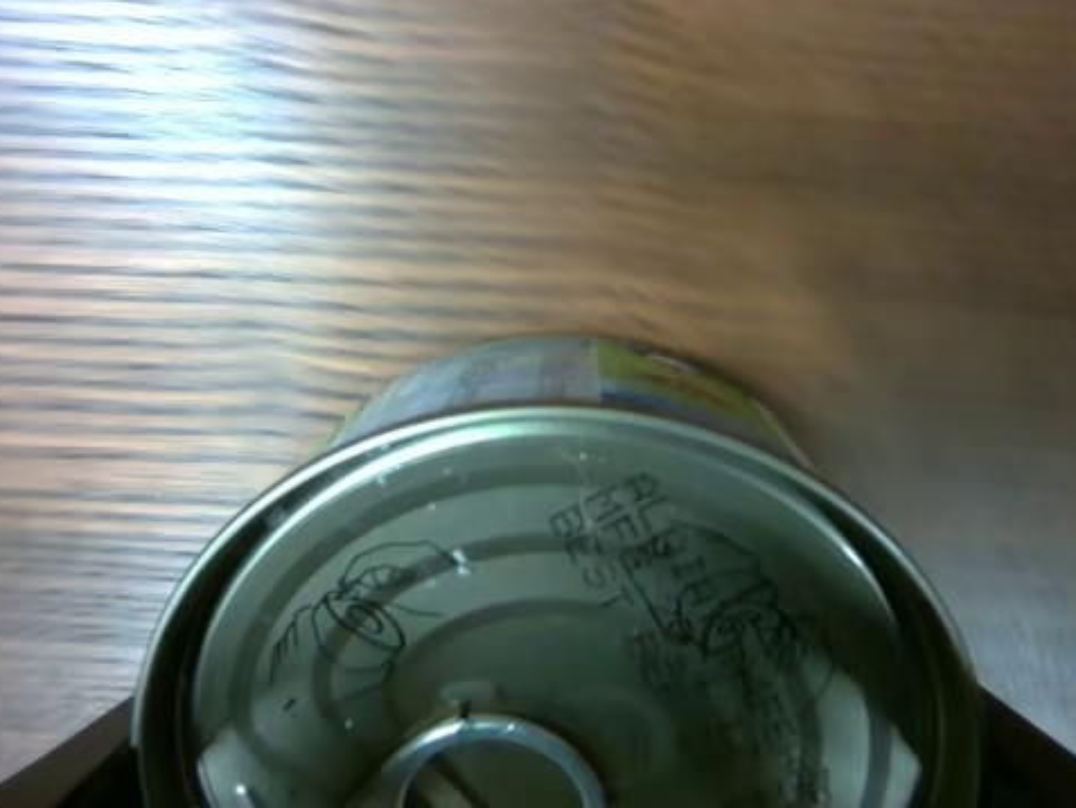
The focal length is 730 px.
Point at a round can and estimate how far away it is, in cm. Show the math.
Position in the image: (553, 603)
Edges: (190, 572), (916, 572)
Span in the image = 916 - 190 = 726 px
Actual span ≈ 6.9 cm
Depth = focal length × actual span / span in the image = 730 × 6.9 / 726 = 6.9 cm
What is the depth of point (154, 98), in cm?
8.1
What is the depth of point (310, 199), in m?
0.08
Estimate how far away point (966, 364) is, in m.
0.09
